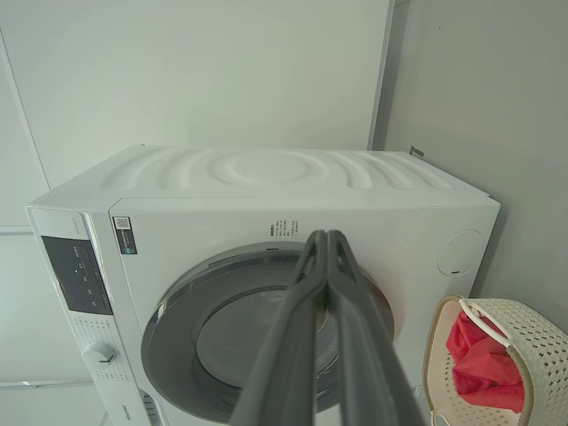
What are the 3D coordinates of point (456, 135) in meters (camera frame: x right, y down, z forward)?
(0.399, -0.182, 0.643)

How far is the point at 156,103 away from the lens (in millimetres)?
1004

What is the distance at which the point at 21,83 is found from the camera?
3.184 ft

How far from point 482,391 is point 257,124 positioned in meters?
0.960

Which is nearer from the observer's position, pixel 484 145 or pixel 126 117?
pixel 484 145

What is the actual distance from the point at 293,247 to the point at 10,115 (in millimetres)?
1049

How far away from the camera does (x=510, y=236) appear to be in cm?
47.8

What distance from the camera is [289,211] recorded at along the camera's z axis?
0.479m

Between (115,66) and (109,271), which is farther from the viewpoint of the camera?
(115,66)

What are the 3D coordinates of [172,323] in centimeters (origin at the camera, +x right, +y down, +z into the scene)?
(-18.9, 18.8, 49.7)

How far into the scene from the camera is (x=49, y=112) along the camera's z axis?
1.009 meters

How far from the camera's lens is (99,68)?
960 millimetres

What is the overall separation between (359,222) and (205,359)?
418mm

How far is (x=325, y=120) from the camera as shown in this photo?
1.033m

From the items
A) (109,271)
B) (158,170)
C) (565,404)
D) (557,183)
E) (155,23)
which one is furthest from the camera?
(155,23)

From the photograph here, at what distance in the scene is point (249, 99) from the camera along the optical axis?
3.325 feet

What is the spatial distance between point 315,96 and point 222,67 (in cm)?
30.7

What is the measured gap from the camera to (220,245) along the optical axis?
0.510 m

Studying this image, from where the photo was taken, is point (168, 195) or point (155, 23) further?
point (155, 23)

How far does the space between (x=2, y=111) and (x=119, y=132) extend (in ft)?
1.099

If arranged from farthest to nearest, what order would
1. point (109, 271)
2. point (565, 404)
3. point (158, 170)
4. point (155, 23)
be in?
1. point (155, 23)
2. point (158, 170)
3. point (109, 271)
4. point (565, 404)

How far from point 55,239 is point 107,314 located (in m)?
0.161

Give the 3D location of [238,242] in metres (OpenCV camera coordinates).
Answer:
(-0.077, 0.052, 0.507)
